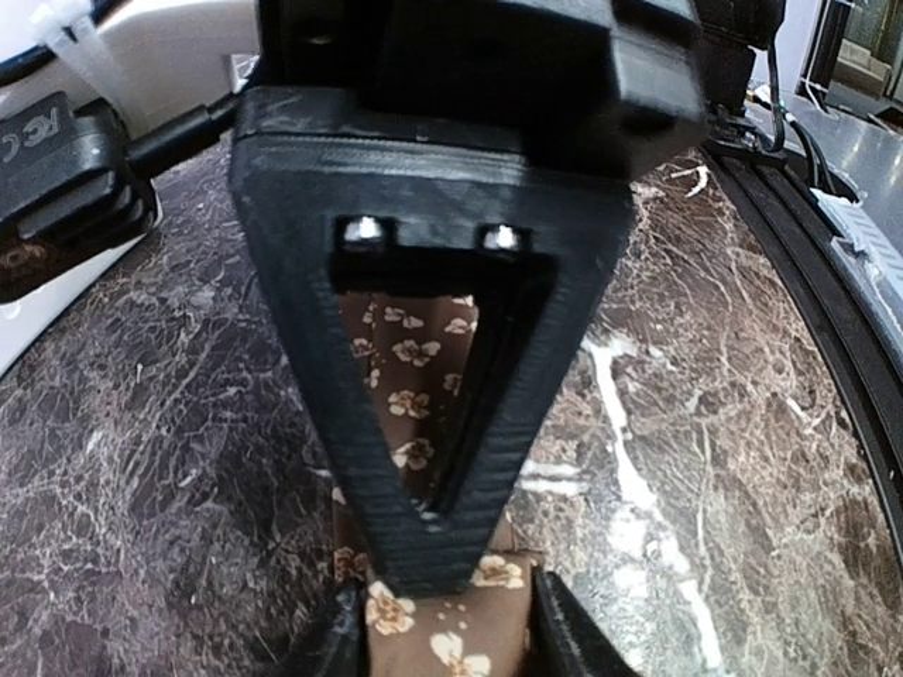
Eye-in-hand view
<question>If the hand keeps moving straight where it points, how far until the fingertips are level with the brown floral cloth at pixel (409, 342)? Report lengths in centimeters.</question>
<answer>6.6 cm</answer>
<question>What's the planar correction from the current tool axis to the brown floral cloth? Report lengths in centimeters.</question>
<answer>left by 1.1 cm, then up by 2.9 cm</answer>
